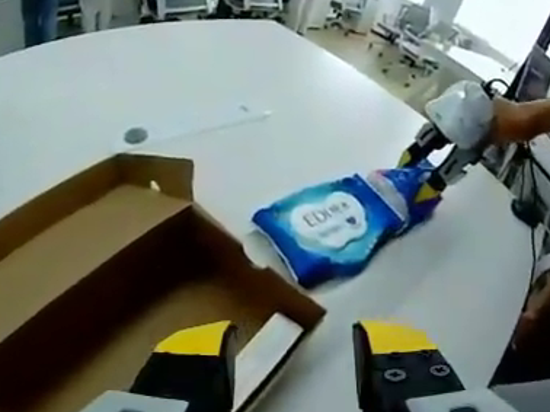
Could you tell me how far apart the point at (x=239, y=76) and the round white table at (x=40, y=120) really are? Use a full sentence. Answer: Measured in 3D, the distance from the point at (x=239, y=76) to the round white table at (x=40, y=120) is 44.0 cm.
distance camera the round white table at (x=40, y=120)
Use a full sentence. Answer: The camera is separated from the round white table at (x=40, y=120) by 42.1 cm.
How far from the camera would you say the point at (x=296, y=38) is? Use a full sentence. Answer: From the viewpoint of this photo, the point at (x=296, y=38) is 94.5 cm away.
